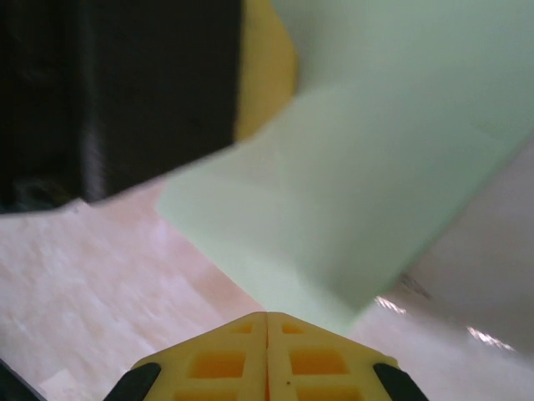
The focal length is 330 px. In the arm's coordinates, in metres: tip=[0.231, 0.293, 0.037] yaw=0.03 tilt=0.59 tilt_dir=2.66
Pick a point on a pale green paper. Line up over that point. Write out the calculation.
Pale green paper: at (412, 108)
Where the gripper would land: (310, 289)
Error right in the image ≈ 0.031 m
Error up in the image ≈ 0.061 m
Image right, in the arm's axes = (cos(yaw), sin(yaw)) = (cos(0.03), sin(0.03)) = (1.000, 0.030)
Image up, in the arm's axes = (-sin(yaw), cos(yaw)) = (-0.030, 1.000)
Move = error right × image right + error up × image up = 0.031 × (1.000, 0.030) + 0.061 × (-0.030, 1.000) = (0.029, 0.062) m
Goal = tip + move = (0.231, 0.293) + (0.029, 0.062) = (0.260, 0.355) m
Length of the move = √(0.029² + 0.062²) = 0.068 m
Lined up already (within 0.02 m)? 0.068 ≥ 0.02, so no
